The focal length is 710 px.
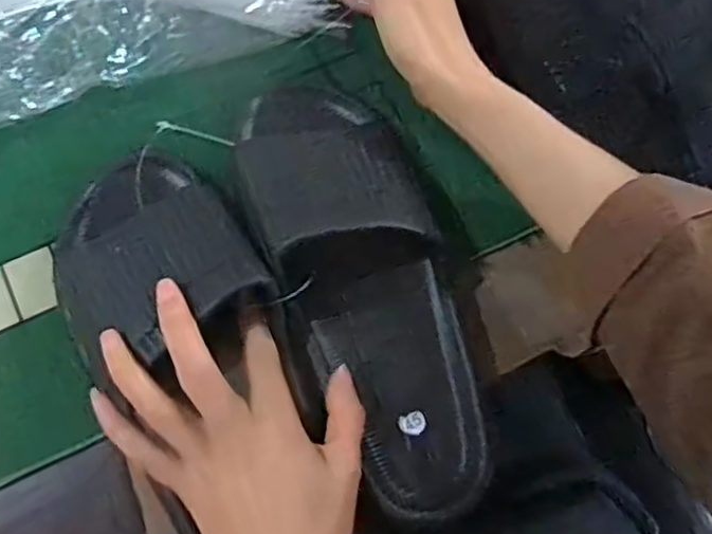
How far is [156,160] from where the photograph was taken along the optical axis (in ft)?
1.413

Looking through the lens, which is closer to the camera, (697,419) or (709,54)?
(697,419)

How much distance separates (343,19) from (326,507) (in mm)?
313

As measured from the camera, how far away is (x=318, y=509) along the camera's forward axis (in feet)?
1.163

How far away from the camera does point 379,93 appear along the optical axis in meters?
0.480

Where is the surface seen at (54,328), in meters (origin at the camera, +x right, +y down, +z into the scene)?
(-0.180, 0.036, 0.409)

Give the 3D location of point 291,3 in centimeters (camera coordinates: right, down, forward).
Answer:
(-4.5, -17.9, 47.3)

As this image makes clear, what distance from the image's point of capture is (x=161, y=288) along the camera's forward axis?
35.5cm

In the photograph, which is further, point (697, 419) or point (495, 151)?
point (495, 151)

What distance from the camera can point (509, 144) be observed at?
0.402 meters

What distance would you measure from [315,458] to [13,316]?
205 mm

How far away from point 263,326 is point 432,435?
0.372 ft

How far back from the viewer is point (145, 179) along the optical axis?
421 mm

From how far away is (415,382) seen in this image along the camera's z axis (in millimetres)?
413

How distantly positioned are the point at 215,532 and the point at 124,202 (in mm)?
192

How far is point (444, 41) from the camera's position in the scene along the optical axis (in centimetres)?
40.7

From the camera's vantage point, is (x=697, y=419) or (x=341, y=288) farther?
(x=341, y=288)

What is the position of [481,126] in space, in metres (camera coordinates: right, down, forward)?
(0.070, -0.081, 0.406)

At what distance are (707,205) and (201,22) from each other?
0.326 metres

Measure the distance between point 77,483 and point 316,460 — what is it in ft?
0.451

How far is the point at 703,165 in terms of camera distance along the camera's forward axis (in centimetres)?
43.1
